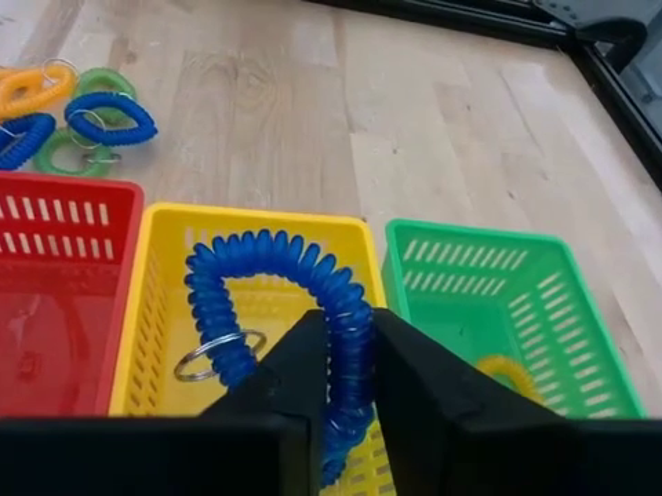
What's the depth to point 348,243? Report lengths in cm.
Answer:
23.0 cm
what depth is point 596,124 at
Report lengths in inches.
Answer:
18.4 in
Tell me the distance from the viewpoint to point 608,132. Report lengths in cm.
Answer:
46.3 cm
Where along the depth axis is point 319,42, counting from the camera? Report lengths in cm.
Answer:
43.0 cm
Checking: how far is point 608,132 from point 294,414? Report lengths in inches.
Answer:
20.1 in
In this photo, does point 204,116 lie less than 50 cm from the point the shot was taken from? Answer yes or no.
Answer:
Yes
